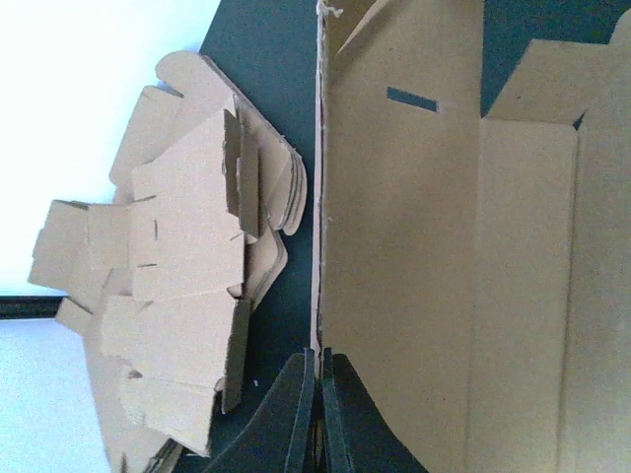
(1) Could you estimate how much farther point (96, 28) is from the camera than point (345, 373)? In centimeters, please. Answer in a sentence.
Solution: Point (96, 28) is farther by 39.6 centimetres.
(2) How much is the distance from point (136, 143) to point (194, 402)? In centimeters, please. Tell me briefly.
Solution: Just about 36.7 centimetres.
(3) Please tell me the depth of point (194, 402) as seen from the camera. In centimeters, please. Tell me briefly.
Solution: Approximately 35.8 centimetres.
(4) Is point (188, 360) nearer to the camera than point (136, 143), or the other way round? Tell me briefly.
Solution: Point (188, 360).
(5) Give me the range from the camera to point (213, 54). In centimeters, please. Answer in a sentence.
Solution: Point (213, 54) sits about 49.3 centimetres away.
(6) depth of point (265, 416)
In centimeters, please. Tell me briefly.
Solution: Somewhere near 6.2 centimetres.
(7) Point (265, 416) from point (188, 360), distance? In centimeters, please. Answer in a sentence.
Solution: I get 36.4 centimetres.
